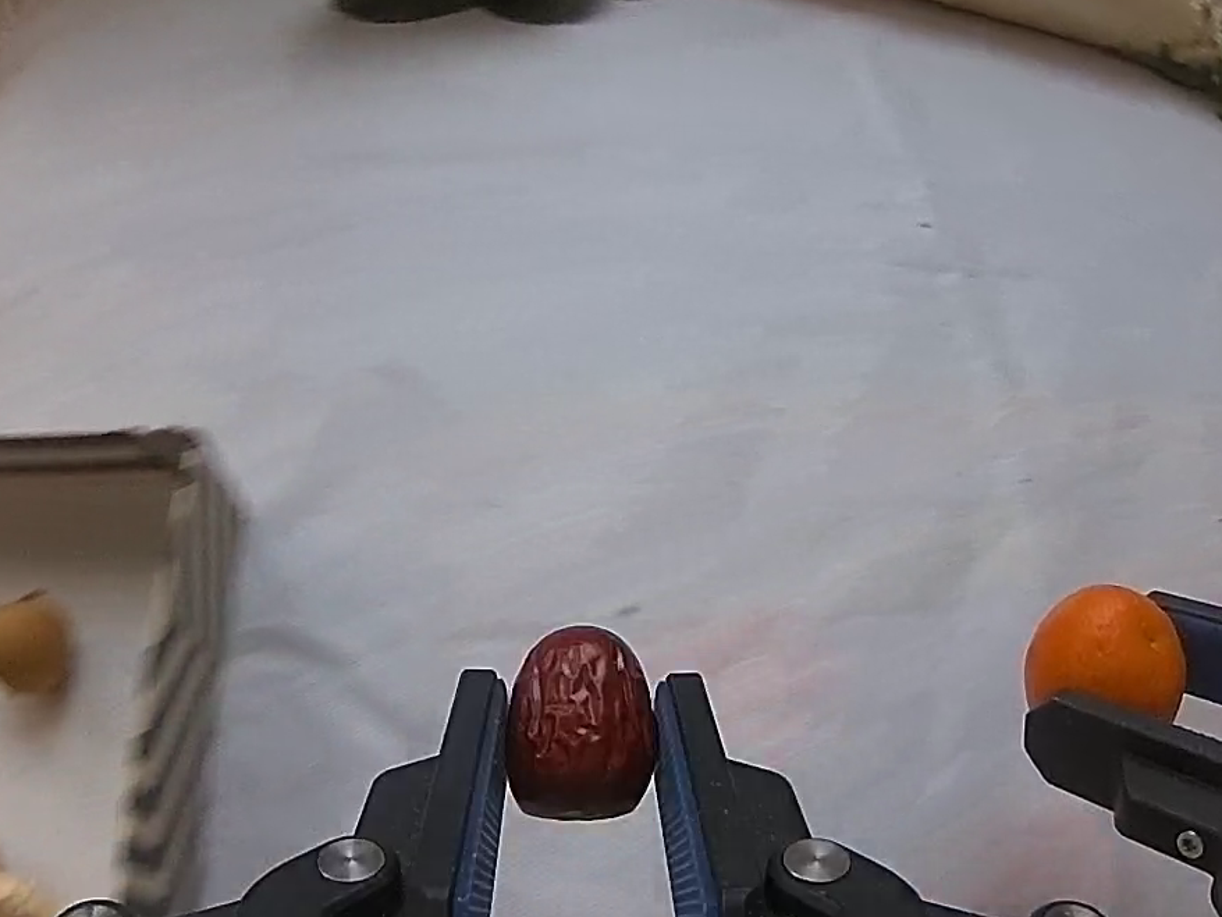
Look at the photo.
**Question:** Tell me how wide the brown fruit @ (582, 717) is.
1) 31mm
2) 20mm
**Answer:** 2) 20mm

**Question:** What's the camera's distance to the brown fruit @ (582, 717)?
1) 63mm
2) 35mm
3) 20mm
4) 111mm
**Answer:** 4) 111mm

